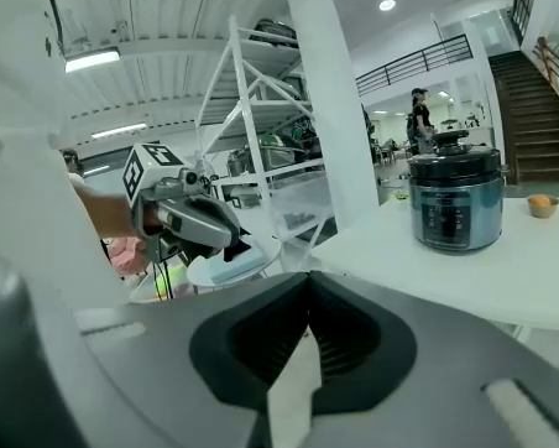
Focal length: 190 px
**Question:** Say how far the surface at column 345, row 213 is from the surface at column 341, row 76.
**Answer:** 91.1 cm

**Question:** How far does the surface at column 460, row 112 sit from the surface at column 470, row 305?
**Answer:** 673.8 cm

**Question:** From the viewpoint of this shot, is the surface at column 470, row 305 under 10 cm away?
**Answer:** no

**Question:** What's the camera depth reading for the surface at column 345, row 213?
**Answer:** 119.0 cm

**Question:** camera-to-surface at column 341, row 76 minus camera-to-surface at column 392, row 214?
**Answer:** 21.2 cm

**Question:** Guess how far the surface at column 460, row 112 is from the lens.
**Answer:** 329.9 cm

